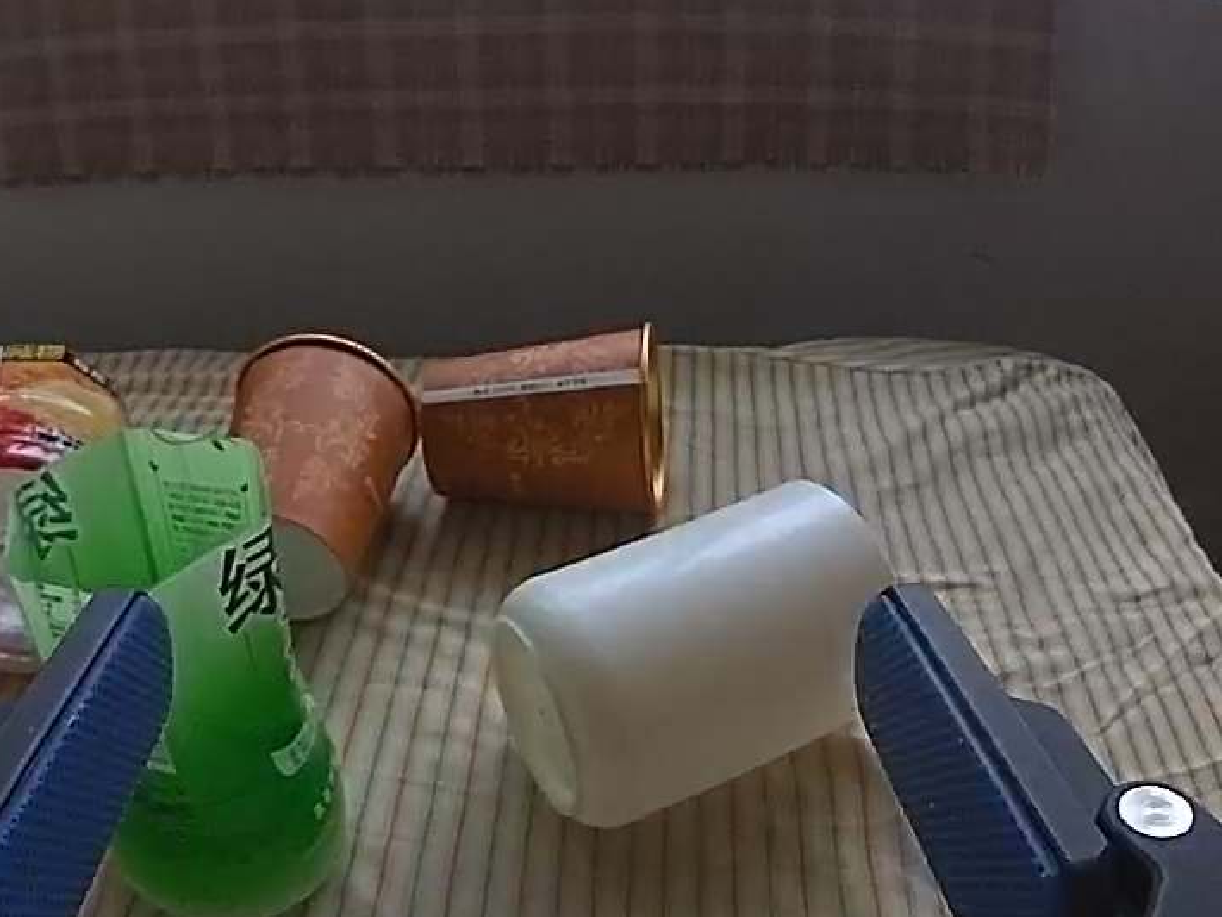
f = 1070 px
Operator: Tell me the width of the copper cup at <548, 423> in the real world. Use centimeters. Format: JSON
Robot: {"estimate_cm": 5.7}
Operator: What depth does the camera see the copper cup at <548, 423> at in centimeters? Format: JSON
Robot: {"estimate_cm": 37.2}
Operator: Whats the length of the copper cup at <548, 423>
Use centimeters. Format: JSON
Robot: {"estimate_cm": 8.8}
